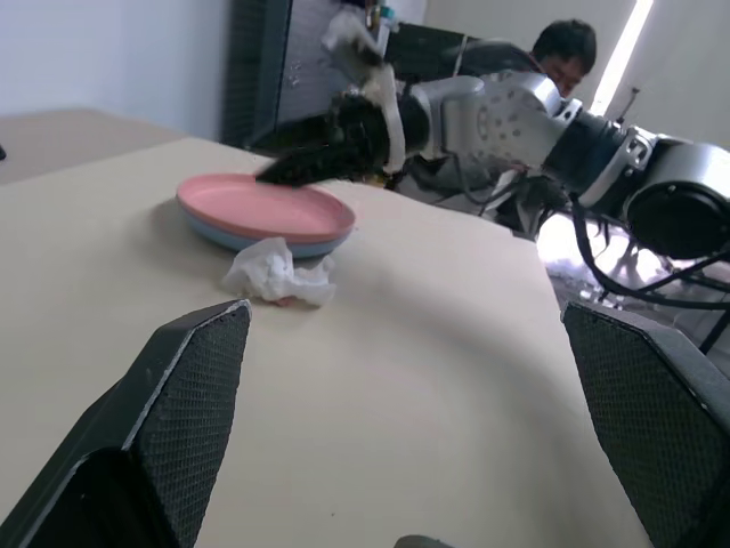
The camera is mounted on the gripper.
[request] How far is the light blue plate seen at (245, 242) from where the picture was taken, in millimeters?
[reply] 418 millimeters
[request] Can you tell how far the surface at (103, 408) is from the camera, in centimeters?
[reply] 6.1 centimeters
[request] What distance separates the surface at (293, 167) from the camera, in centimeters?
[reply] 37.4 centimeters
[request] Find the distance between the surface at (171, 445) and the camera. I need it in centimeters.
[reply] 6.4 centimeters
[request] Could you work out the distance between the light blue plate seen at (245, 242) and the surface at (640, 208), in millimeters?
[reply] 323 millimeters
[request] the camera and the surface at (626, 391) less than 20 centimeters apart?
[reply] Yes
